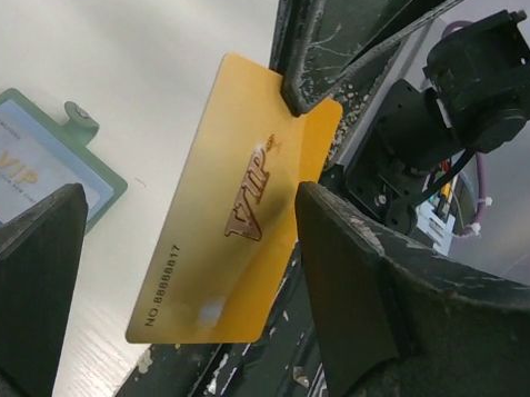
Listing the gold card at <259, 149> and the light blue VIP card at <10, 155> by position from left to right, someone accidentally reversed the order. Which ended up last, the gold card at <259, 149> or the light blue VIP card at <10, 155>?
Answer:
the light blue VIP card
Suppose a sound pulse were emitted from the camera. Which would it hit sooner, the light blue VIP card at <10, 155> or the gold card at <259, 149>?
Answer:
the gold card
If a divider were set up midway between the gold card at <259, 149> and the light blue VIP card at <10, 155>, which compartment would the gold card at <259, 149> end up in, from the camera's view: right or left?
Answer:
right
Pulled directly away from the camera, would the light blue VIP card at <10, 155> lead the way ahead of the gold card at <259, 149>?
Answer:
yes
